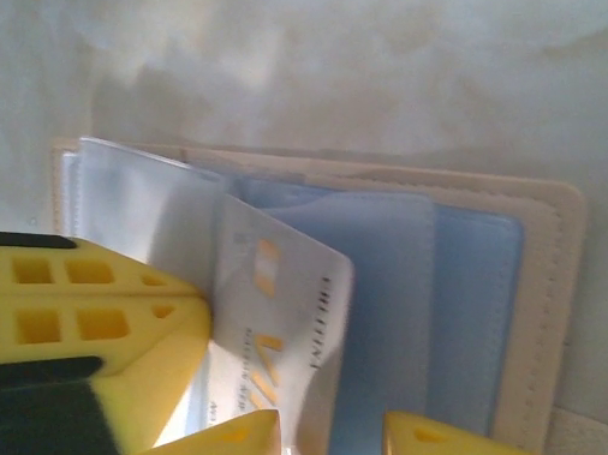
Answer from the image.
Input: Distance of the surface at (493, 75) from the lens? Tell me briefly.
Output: Around 3.4 inches.
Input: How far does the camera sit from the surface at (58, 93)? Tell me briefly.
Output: Roughly 6.8 inches.
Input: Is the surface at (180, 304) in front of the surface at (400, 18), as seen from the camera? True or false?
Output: false
